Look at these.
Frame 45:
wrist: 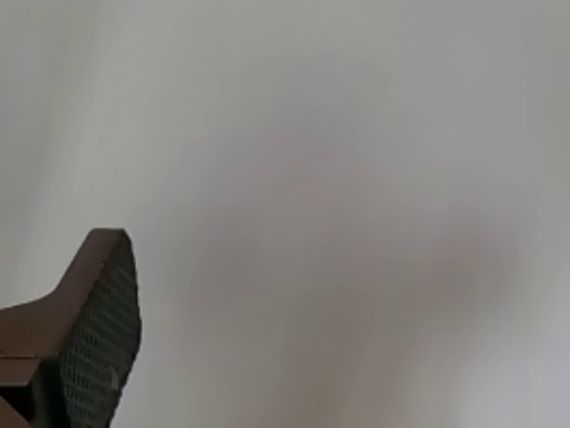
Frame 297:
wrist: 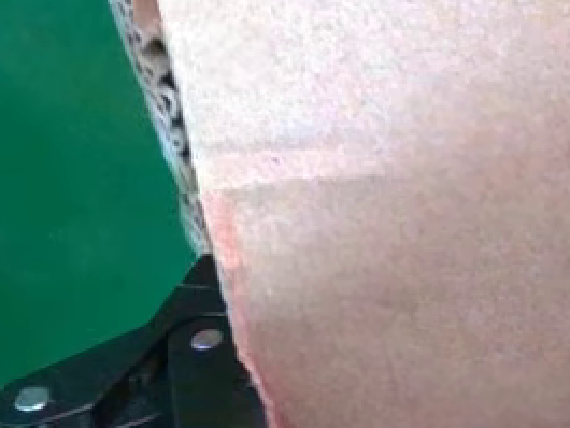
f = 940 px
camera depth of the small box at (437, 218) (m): 0.109
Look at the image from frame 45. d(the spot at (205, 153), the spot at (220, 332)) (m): 0.070
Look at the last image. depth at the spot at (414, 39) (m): 0.101
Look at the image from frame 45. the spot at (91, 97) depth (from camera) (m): 0.370
